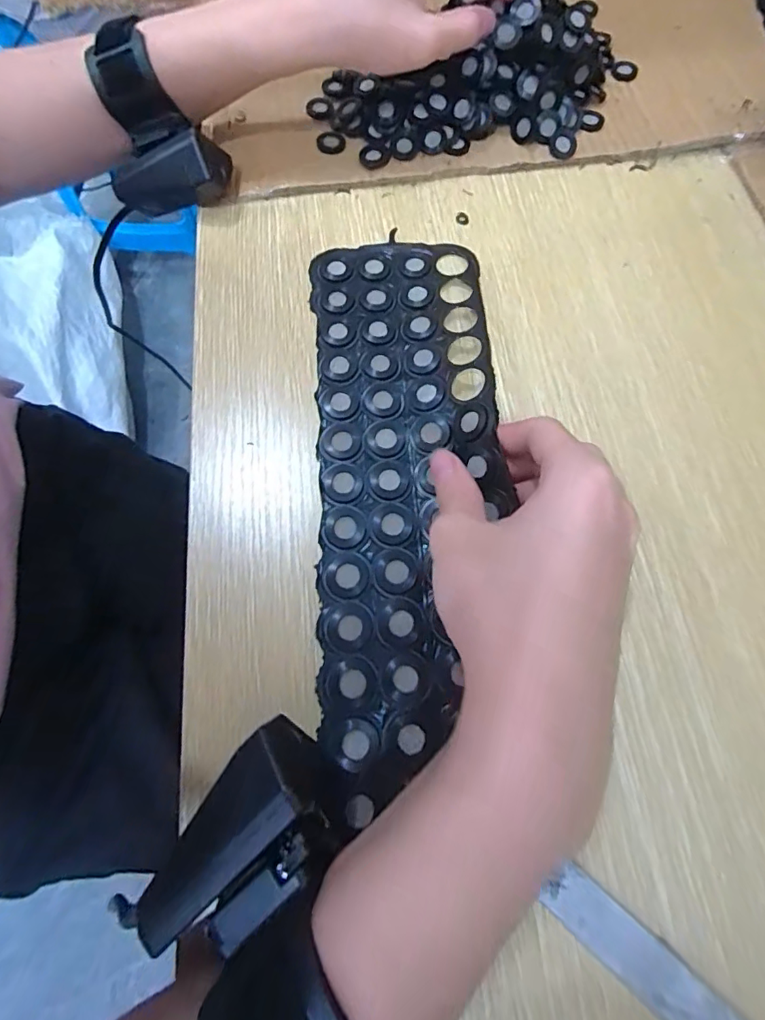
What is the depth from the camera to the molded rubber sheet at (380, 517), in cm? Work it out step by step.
Edge pixels: (391, 233), (399, 793)
Real size parallel to the image plane ≈ 27.4 cm
Apparent size = √((399 − 391)² + (793 − 233)²) = 560 px
Focal length ≈ 520 px
Depth = focal length × real size / apparent size = 520 × 27.4 / 560 = 25.4 cm
